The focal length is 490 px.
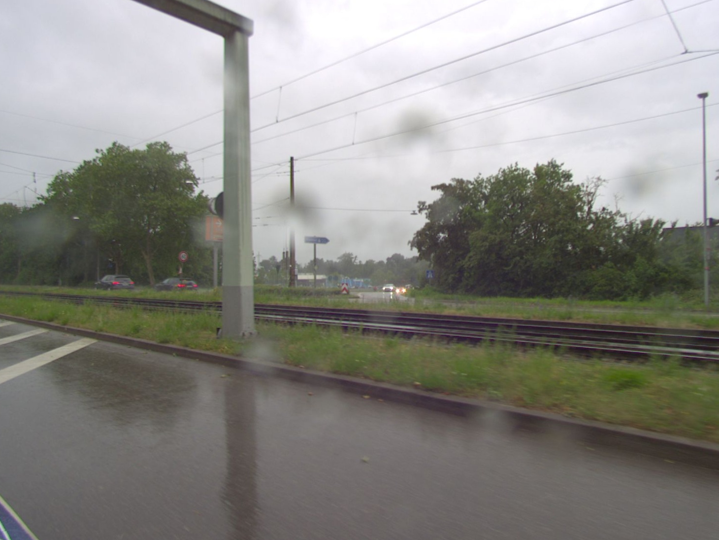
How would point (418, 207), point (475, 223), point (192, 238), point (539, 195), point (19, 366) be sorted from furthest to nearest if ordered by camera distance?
1. point (192, 238)
2. point (418, 207)
3. point (475, 223)
4. point (539, 195)
5. point (19, 366)

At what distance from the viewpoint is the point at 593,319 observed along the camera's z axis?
508 inches

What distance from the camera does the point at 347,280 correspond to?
37183 mm

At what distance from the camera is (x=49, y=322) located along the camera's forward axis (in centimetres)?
1456

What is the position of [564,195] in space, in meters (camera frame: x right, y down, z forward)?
(15.67, -5.54, 36.72)

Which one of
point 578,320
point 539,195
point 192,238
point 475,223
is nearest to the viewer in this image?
point 578,320

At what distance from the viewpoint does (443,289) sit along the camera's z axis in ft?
166

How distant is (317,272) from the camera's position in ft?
134

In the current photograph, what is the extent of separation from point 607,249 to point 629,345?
28568 mm

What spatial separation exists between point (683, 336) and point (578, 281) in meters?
25.6

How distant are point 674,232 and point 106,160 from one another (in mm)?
66035

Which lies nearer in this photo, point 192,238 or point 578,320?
point 578,320

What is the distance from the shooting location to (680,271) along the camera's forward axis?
1236 inches

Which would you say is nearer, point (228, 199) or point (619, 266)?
point (228, 199)

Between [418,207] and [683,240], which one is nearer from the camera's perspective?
[683,240]

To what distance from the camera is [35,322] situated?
15332 mm

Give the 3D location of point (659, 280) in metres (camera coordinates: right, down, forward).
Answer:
(20.14, 0.67, 32.06)

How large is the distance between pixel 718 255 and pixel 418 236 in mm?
25724

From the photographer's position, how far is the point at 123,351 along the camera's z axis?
402 inches

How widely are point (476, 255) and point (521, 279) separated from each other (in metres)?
4.44

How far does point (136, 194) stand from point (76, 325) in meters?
54.7

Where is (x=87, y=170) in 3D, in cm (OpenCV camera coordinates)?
(-3838, -1372, 7125)

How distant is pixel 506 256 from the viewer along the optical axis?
38.7 meters
